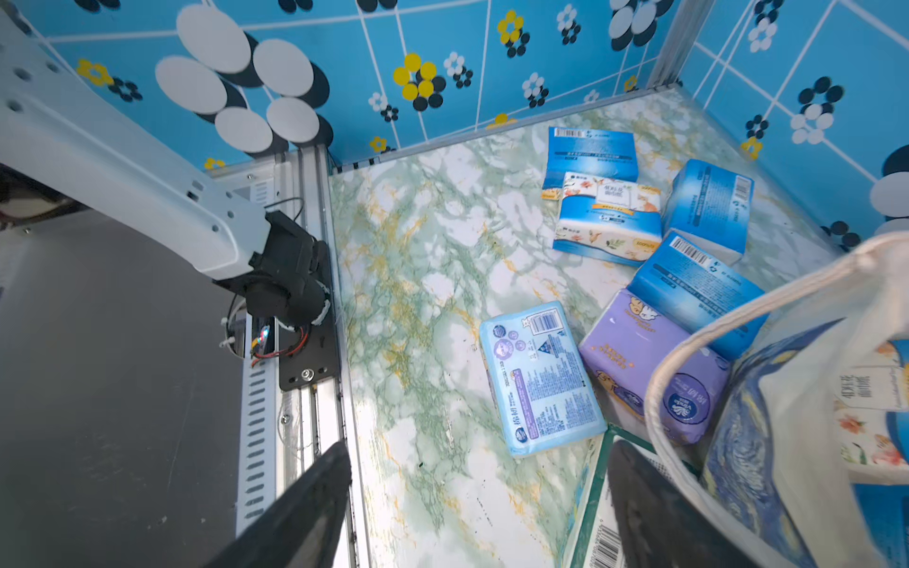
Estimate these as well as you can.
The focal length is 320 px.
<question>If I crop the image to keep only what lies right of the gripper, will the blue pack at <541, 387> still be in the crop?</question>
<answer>yes</answer>
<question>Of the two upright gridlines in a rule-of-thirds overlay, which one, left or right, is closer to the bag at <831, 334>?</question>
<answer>right</answer>
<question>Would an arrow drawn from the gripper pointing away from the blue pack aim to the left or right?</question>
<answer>left</answer>
